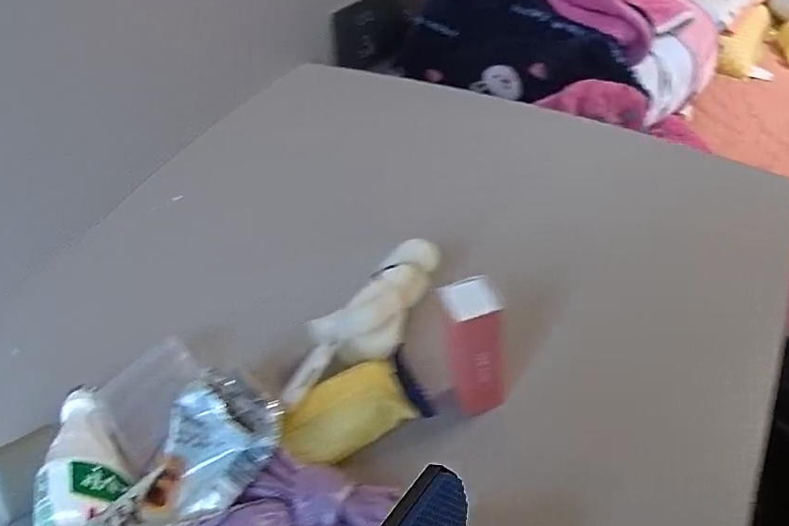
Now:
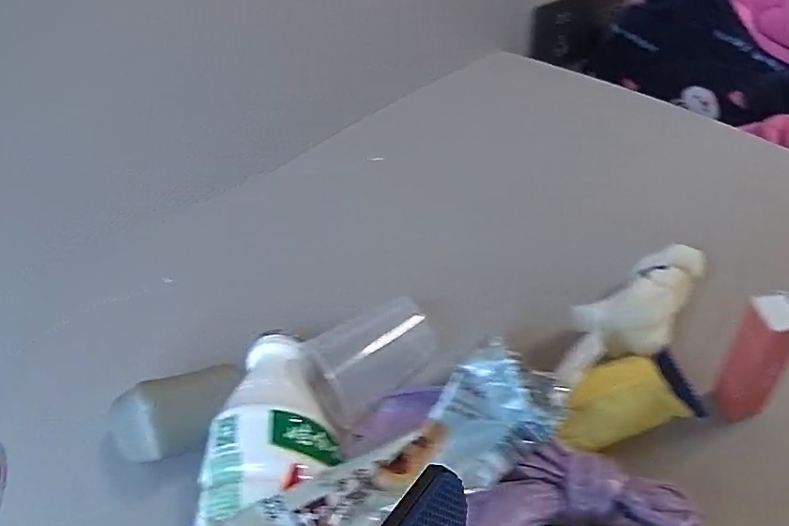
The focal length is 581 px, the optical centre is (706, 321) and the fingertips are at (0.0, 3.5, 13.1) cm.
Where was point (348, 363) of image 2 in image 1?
[127, 409]
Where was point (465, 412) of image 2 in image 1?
[194, 442]
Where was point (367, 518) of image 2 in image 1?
out of view
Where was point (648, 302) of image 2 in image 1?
[367, 307]
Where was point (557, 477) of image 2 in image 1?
[286, 494]
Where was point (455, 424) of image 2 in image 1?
[190, 454]
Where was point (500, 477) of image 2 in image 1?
[232, 500]
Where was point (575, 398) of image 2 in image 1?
[297, 414]
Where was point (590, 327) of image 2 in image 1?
[320, 340]
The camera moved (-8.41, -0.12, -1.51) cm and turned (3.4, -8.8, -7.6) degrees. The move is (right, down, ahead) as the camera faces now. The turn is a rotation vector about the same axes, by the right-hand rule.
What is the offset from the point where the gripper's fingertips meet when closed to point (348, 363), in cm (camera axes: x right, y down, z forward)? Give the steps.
Same point in image 1: (127, 409)
Lens distortion: too large to triangulate
Estimated depth ≈ 20.6 cm
Right of the camera ≈ -14.8 cm
Down from the camera ≈ 1.7 cm
From the fingertips = (right, down, depth) − fingertips = (-14.8, 1.7, 20.6) − (0.0, 3.5, 13.1) = (-14.8, -1.8, 7.5) cm
Is that point where the fingertips would close? no
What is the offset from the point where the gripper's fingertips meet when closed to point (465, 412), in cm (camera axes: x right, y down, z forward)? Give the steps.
Same point in image 1: (194, 442)
Lens distortion: too large to triangulate
Estimated depth ≈ 18.6 cm
Right of the camera ≈ -8.3 cm
Down from the camera ≈ 3.1 cm
From the fingertips = (right, down, depth) − fingertips = (-8.3, 3.1, 18.6) − (0.0, 3.5, 13.1) = (-8.3, -0.4, 5.5) cm
Is that point where the fingertips would close? no
